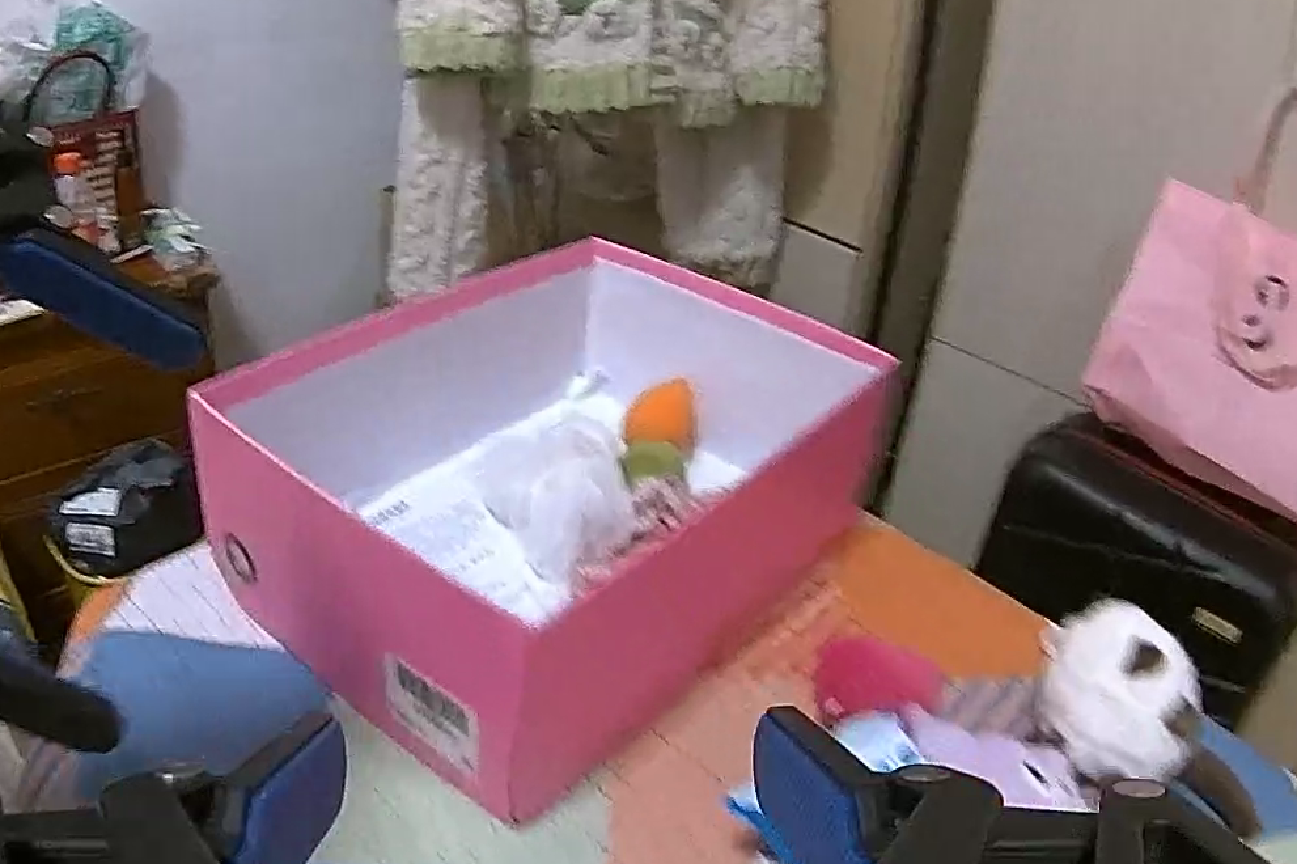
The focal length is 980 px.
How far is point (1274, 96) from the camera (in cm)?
72.9
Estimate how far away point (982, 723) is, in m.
0.43
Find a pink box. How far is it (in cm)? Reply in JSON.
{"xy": [500, 704], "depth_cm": 33.0}
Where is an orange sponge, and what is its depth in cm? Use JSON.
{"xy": [661, 415], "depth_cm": 56.3}
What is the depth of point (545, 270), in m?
0.56
